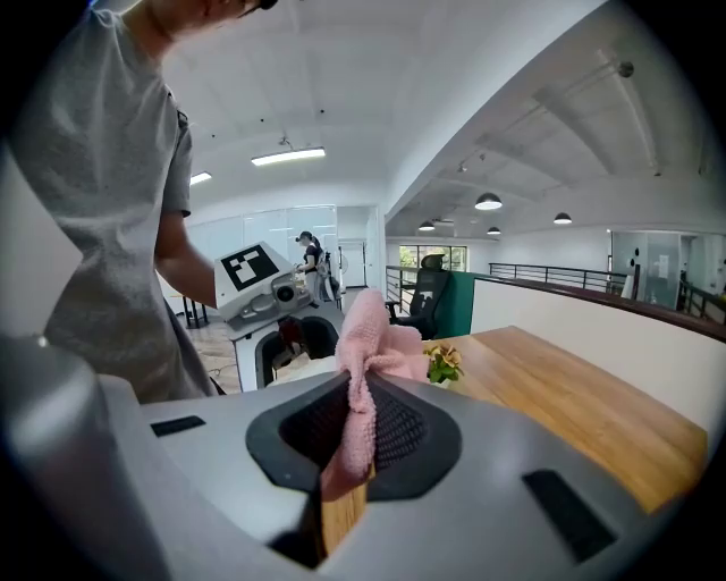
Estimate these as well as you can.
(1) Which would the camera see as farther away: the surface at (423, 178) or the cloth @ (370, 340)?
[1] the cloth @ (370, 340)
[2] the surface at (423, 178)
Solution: 2
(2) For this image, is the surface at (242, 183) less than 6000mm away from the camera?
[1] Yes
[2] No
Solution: 1
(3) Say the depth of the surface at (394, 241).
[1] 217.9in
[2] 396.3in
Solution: 1
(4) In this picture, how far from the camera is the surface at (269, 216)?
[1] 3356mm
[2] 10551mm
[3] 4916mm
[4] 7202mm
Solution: 1
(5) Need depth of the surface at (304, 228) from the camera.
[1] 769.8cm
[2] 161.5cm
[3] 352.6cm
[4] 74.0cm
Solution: 3
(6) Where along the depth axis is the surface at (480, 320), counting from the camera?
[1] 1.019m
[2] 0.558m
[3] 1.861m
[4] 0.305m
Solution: 1
